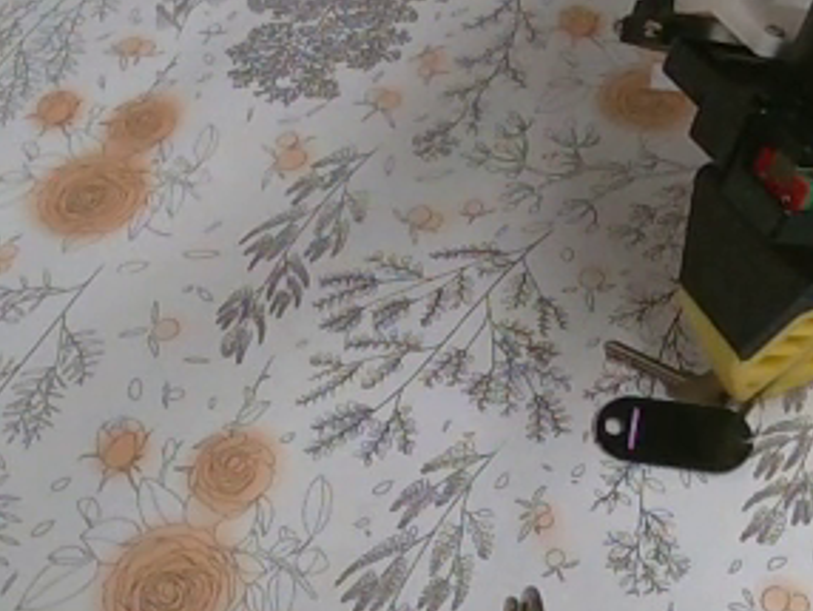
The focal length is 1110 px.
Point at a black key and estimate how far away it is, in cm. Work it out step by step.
Location: (677, 433)
Edges: (594, 424), (752, 444)
Size in the image = √((752 - 594)² + (444 - 424)²) = 159 px
Physical size ≈ 4.9 cm
Depth = focal length · physical size / size in the image = 1110 · 4.9 / 159 = 34.2 cm
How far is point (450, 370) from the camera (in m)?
0.368
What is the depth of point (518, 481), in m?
0.343
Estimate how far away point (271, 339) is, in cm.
37.8
